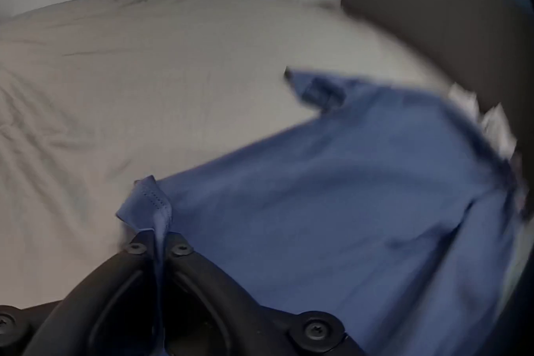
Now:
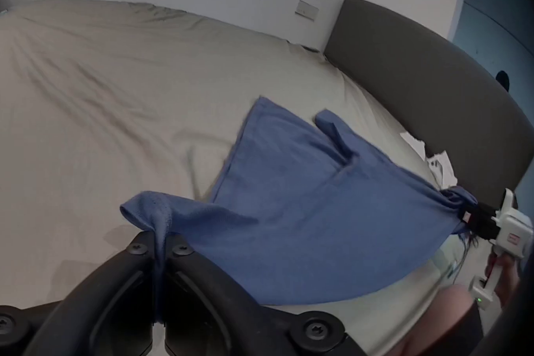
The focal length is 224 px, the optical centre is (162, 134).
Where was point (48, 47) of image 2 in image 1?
out of view
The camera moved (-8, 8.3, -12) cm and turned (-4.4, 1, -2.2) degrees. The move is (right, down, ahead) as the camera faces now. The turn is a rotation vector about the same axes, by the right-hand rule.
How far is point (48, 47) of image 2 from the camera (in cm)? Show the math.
Match in image 1: out of view, so can't triangulate
Estimated depth ~ 40.9 cm
